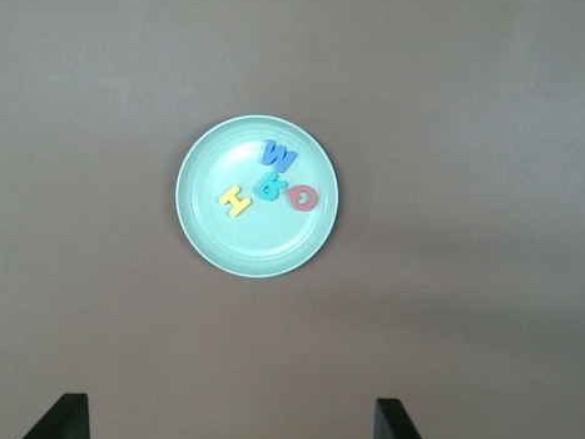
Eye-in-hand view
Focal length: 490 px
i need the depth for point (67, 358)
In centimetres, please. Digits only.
65.0
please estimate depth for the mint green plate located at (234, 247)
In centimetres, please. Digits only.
62.2
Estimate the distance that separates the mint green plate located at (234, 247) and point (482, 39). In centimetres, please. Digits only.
39.3
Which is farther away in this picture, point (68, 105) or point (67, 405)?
point (68, 105)
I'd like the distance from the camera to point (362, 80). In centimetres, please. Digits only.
60.4
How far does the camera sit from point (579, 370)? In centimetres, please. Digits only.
65.9
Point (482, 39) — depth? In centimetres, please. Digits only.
60.0
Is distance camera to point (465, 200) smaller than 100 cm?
yes
